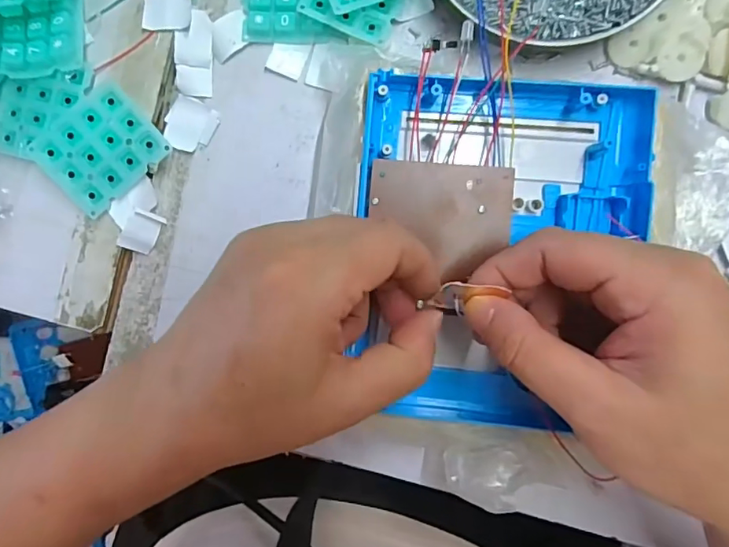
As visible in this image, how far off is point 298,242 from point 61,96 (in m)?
0.190

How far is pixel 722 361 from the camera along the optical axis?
167 millimetres

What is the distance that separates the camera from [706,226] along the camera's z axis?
0.277 metres

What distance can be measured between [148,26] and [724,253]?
1.093 ft

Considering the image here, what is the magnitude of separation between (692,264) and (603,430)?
61 mm

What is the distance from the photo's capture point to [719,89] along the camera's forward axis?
0.282m

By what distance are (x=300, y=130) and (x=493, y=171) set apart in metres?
0.109

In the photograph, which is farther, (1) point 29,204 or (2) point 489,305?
(1) point 29,204

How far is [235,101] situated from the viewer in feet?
0.919

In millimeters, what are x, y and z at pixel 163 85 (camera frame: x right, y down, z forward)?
(-114, -106, 269)

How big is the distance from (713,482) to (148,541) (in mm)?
357

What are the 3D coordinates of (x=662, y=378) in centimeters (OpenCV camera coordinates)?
(9.1, 3.2, 17.2)

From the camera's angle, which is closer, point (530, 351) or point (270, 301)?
point (270, 301)

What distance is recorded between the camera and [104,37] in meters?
0.265

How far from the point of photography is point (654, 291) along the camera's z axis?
173 mm

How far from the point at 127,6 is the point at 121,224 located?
123 mm

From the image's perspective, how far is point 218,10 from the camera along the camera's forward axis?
0.276 meters

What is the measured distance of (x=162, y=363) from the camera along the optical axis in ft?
0.594

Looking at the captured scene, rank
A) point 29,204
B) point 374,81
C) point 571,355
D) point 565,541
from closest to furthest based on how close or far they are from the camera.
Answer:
point 571,355
point 374,81
point 29,204
point 565,541

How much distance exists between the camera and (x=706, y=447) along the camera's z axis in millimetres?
170

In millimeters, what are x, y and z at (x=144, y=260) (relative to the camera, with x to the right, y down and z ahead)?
(-129, -8, 284)

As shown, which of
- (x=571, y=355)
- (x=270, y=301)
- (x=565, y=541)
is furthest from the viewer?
(x=565, y=541)
